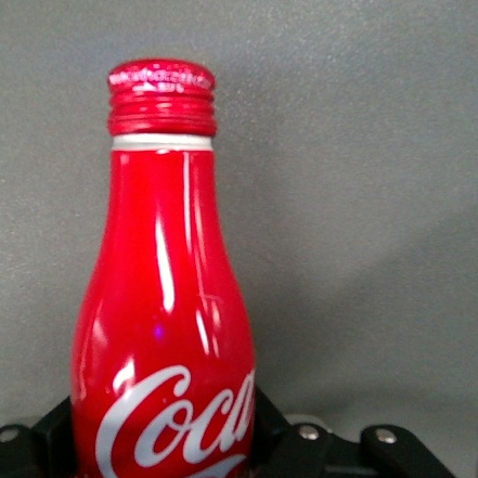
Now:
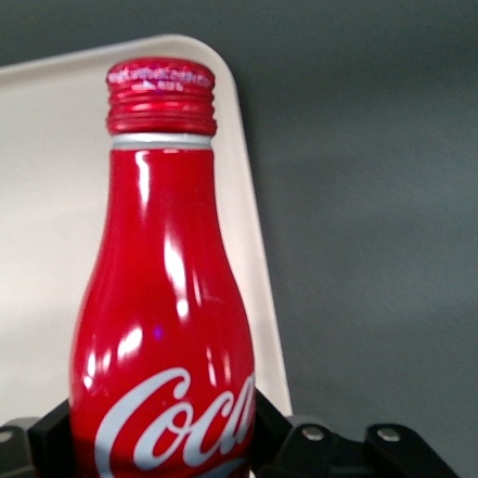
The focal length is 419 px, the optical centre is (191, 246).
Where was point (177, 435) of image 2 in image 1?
moved
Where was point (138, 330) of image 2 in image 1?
moved
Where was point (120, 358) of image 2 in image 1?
moved
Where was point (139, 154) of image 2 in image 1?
moved
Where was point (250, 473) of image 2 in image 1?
on the gripper
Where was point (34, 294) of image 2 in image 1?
out of view
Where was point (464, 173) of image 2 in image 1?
out of view
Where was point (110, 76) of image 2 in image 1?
moved
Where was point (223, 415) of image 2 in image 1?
moved
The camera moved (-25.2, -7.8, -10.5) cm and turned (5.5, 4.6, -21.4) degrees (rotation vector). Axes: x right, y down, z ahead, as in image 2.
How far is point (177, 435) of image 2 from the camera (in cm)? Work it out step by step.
In image 1: it moved, so can't triangulate
Estimated depth: about 9.4 cm
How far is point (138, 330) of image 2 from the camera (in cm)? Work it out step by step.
In image 1: it moved, so can't triangulate
Estimated depth: about 9.5 cm
